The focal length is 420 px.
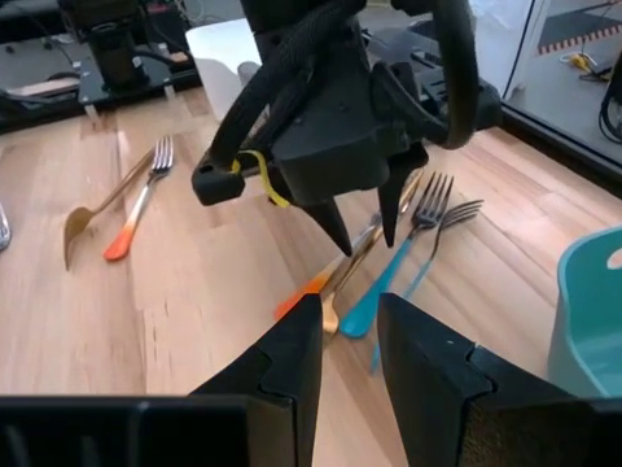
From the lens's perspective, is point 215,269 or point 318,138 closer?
point 318,138

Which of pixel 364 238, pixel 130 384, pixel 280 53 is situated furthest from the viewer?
pixel 364 238

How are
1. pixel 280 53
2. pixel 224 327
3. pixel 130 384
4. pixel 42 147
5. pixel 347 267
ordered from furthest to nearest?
pixel 42 147, pixel 347 267, pixel 224 327, pixel 130 384, pixel 280 53

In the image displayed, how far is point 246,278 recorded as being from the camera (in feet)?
1.03

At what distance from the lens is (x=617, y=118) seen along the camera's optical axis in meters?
1.90

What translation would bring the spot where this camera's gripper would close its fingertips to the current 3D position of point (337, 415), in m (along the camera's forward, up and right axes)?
(0.120, -0.081, 0.003)

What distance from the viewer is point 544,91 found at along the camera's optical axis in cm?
224.2

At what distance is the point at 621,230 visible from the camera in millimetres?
202

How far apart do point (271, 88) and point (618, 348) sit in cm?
24.0

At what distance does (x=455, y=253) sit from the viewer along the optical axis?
1.027 feet

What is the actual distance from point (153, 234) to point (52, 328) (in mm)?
107

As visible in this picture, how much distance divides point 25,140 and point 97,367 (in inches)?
15.93

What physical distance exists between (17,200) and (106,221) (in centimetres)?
12.2

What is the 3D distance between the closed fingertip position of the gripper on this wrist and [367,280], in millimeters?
196

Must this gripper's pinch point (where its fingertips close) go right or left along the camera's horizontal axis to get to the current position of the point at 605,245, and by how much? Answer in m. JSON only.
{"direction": "right", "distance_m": 0.134}

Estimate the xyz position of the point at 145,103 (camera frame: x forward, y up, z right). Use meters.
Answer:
(0.586, 0.182, -0.230)

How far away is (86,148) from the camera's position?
1.651ft

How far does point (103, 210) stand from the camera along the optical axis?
402mm

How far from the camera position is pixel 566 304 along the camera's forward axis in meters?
0.18

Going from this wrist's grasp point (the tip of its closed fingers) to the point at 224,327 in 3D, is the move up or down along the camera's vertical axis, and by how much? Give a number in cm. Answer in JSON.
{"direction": "down", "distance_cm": 4.4}

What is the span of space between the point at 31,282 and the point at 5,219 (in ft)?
0.36

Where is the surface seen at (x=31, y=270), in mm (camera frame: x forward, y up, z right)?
(345, -30, -230)

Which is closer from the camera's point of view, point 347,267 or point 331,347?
point 331,347

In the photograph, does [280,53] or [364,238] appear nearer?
[280,53]

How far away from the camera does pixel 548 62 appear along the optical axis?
2.54 meters

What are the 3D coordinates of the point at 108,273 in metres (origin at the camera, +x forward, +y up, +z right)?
(0.335, -0.032, -0.162)

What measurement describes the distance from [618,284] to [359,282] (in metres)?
0.15
